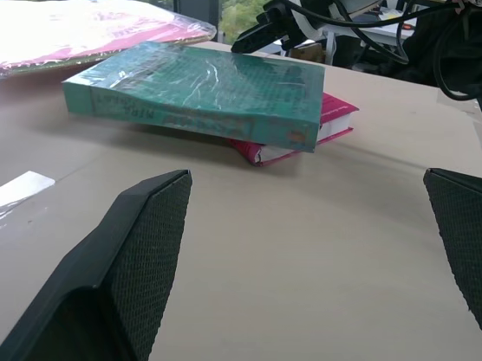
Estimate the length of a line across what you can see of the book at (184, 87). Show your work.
Actual span: about 24.7 cm
Edge pixels: (83, 71), (320, 109)
Span in the image = sqrt((320 - 83)^2 + (109 - 71)^2) = 240 px
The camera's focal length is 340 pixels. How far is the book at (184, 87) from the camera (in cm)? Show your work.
Depth = focal length * actual span / span in the image = 340 * 24.7 / 240 = 35.0 cm
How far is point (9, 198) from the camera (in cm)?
25.4
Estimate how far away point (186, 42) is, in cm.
54.9
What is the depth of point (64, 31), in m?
0.47
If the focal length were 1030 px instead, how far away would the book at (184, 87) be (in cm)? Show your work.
Depth = focal length * actual span / span in the image = 1030 * 24.7 / 240 = 106.0 cm
